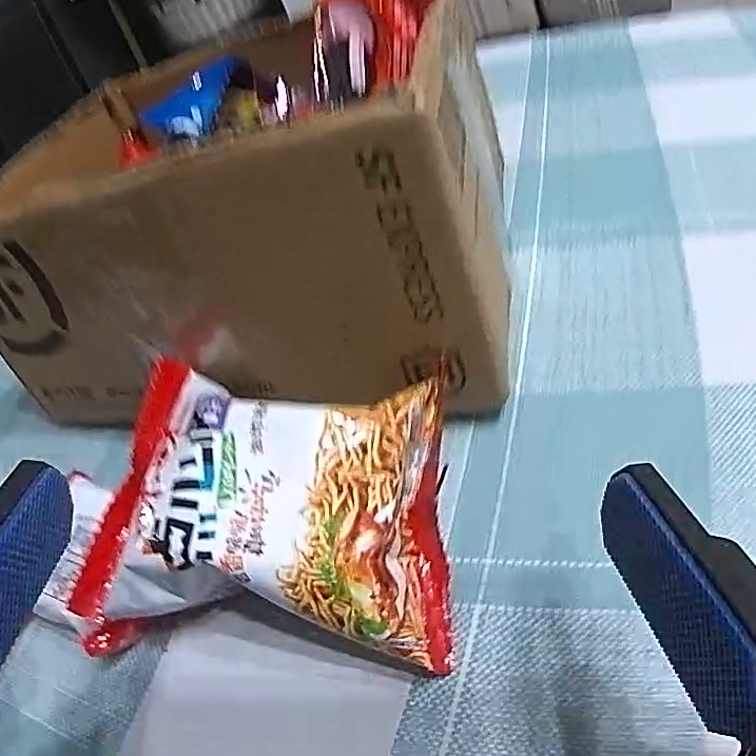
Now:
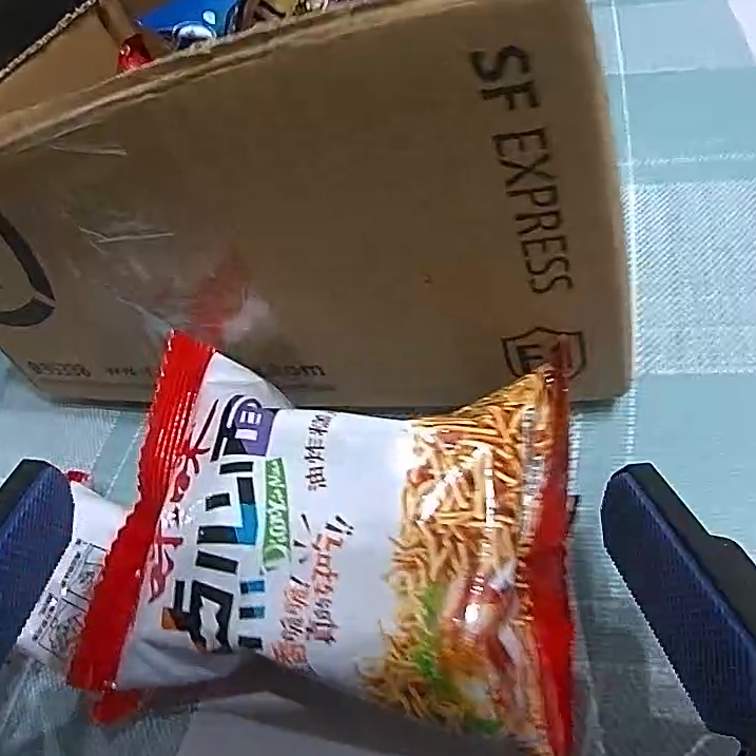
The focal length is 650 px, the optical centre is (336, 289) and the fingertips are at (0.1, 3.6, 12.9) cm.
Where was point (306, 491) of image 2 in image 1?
[249, 454]
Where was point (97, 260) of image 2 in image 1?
[107, 301]
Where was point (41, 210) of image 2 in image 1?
[66, 260]
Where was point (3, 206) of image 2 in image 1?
[36, 255]
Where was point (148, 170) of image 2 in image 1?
[147, 235]
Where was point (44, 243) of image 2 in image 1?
[67, 286]
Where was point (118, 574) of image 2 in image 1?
[110, 530]
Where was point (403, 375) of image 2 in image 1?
[328, 385]
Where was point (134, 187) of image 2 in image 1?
[137, 247]
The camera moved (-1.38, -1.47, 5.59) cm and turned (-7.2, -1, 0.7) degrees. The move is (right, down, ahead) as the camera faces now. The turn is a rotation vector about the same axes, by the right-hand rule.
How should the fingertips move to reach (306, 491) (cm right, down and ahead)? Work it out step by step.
Match in image 1: (249, 454)
Lens distortion: small
Without the rotation = (249, 454) rotated by (7.2, 1, -0.7) degrees = (264, 370)
Disparity in y = 370 - 491 = -121 px
Pixels from centre = 370 - 289 = 81 px
Depth = (focal length * move down - pixels from centre * move ahead) / disparity = (650 * (-1.47) - 81 * 5.59) / (-121) = (-955.5 - 452.79) / (-121) = -1408.29 / (-121) = 11.6 cm
Right of the camera ≈ -0.6 cm
Down from the camera ≈ 3.8 cm
From the fingertips = (right, down, depth) - fingertips = (-0.6, 3.8, 11.6) - (0.1, 3.6, 12.9) = (-0.7, 0.2, -1.3) cm
Between the fingers? yes
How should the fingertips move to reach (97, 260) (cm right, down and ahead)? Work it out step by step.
Match in image 1: (107, 301)
Lens distortion: small
Without the rotation = (107, 301) rotated by (7.2, 1, -0.7) degrees = (118, 222)
Disparity in y = 222 - 260 = -38 px
Pixels from centre = 222 - 289 = -67 px
Depth = (focal length * move down - pixels from centre * move ahead) / disparity = (650 * (-1.47) - (-67) * 5.59) / (-38) = (-955.5 - (-374.53)) / (-38) = -580.97 / (-38) = 15.3 cm
Right of the camera ≈ -5.9 cm
Down from the camera ≈ -0.7 cm
From the fingertips = (right, down, depth) - fingertips = (-5.9, -0.7, 15.3) - (0.1, 3.6, 12.9) = (-6.0, -4.3, 2.4) cm
Between the fingers? no
